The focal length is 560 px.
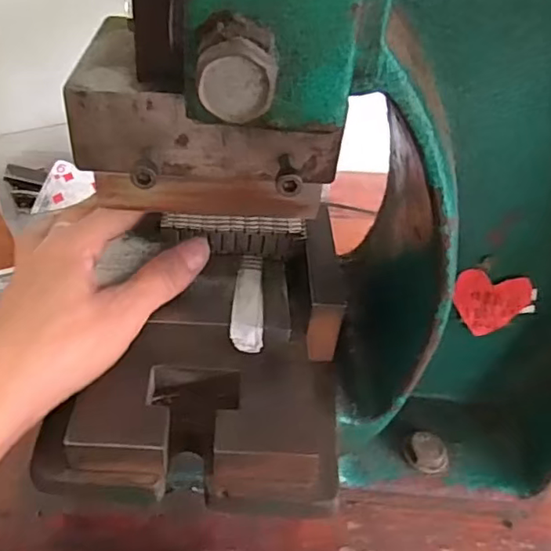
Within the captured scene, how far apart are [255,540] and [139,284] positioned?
0.16 m

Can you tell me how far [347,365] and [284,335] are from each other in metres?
0.05

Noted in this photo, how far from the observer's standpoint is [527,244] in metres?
0.28

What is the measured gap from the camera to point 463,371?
1.135 feet

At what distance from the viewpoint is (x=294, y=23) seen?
0.419 ft

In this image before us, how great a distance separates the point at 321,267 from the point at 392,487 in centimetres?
12.9

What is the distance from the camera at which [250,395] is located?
0.25 m

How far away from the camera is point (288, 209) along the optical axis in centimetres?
25.1

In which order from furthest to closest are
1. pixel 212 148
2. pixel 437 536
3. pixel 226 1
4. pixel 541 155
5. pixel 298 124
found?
pixel 437 536 > pixel 541 155 > pixel 212 148 > pixel 298 124 > pixel 226 1

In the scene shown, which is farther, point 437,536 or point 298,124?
point 437,536

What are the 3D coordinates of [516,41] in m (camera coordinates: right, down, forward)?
(0.091, -0.090, 0.216)

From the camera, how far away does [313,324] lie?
10.67 inches

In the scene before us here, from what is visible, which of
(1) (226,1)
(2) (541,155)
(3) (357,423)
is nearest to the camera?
(1) (226,1)

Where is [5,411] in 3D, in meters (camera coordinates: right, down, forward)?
(-0.099, 0.049, 0.201)

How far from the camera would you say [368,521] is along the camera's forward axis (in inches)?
12.66

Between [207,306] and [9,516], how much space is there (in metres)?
0.17

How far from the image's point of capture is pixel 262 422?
0.25m

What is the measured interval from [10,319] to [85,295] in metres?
0.03

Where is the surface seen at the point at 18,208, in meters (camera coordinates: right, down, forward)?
(-0.224, -0.058, 0.469)

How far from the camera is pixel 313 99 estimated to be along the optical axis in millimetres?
140

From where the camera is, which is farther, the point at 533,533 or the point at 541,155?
the point at 533,533

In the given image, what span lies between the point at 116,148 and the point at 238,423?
0.12m

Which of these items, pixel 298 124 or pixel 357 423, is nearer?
pixel 298 124
